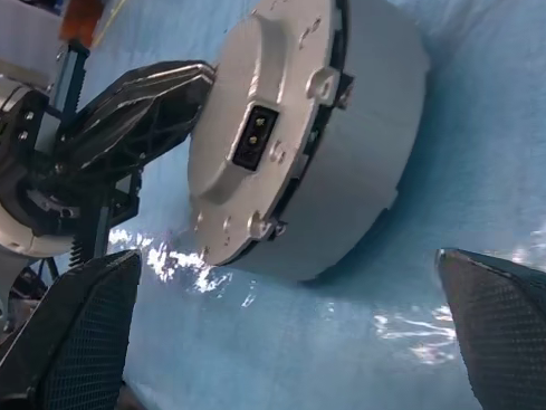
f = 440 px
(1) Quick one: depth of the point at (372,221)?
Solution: 11.9 cm
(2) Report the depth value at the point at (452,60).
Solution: 13.4 cm
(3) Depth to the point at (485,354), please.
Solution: 8.6 cm
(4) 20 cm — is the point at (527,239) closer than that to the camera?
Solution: yes
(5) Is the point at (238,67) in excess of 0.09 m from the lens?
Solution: yes
